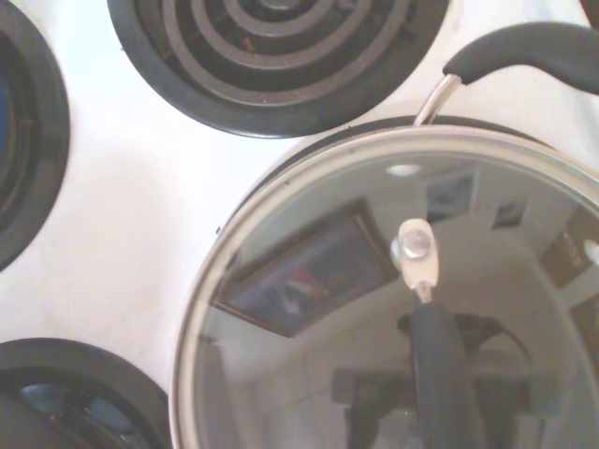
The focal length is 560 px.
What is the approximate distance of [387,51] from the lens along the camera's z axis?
0.30 m

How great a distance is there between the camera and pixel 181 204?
30.5 cm

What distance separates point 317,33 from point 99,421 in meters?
0.23

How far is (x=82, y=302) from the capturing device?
303mm

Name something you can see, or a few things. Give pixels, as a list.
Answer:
- handle (448,375)
- lid (309,310)

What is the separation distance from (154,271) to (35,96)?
122mm

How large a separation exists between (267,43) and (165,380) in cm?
19.0

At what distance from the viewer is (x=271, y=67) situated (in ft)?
0.99

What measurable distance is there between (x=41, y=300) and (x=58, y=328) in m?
0.02

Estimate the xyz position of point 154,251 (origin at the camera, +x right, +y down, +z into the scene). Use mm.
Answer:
(-82, 13, 304)

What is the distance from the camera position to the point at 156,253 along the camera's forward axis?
0.30 m

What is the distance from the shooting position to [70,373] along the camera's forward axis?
0.918 ft

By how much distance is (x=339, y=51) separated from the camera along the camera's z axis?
0.991 feet

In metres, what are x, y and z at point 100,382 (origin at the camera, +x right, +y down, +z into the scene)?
(-0.102, 0.076, 0.278)

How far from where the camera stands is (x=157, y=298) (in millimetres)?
301
